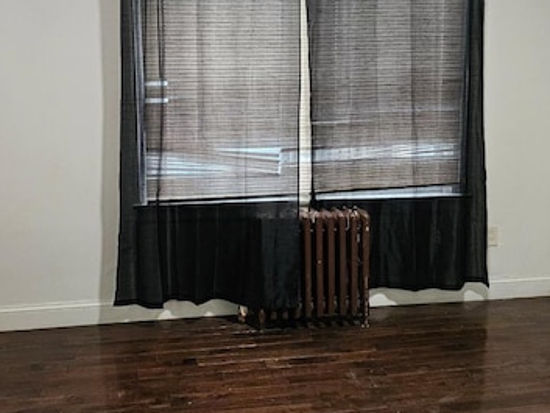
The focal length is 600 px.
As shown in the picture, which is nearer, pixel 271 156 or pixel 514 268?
pixel 271 156

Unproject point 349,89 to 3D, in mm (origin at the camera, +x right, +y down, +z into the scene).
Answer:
(412, -650, 3312)

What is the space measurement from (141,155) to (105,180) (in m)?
0.29

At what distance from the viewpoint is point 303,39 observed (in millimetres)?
3238

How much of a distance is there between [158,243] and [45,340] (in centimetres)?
79

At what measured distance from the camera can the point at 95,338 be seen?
10.8ft

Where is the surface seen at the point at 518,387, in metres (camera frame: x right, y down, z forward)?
(1.09, 0.81, 2.88)

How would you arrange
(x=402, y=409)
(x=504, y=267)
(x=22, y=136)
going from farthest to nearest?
(x=504, y=267) > (x=22, y=136) > (x=402, y=409)

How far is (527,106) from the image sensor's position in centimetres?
369

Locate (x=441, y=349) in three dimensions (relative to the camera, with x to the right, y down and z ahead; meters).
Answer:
(0.85, 0.73, 3.22)

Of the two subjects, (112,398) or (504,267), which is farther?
(504,267)

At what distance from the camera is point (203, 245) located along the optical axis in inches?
132

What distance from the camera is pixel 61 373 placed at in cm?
291

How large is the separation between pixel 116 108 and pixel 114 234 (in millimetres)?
708

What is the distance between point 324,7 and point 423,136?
928 mm

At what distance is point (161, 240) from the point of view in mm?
3284

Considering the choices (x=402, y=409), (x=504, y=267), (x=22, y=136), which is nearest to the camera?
(x=402, y=409)

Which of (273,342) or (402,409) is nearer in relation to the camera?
(402,409)

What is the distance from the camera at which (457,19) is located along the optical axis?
3.36m

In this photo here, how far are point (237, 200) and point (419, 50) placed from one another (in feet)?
4.32

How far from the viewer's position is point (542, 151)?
3.77 metres

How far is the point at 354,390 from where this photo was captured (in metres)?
2.81

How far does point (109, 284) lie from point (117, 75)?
3.85 ft
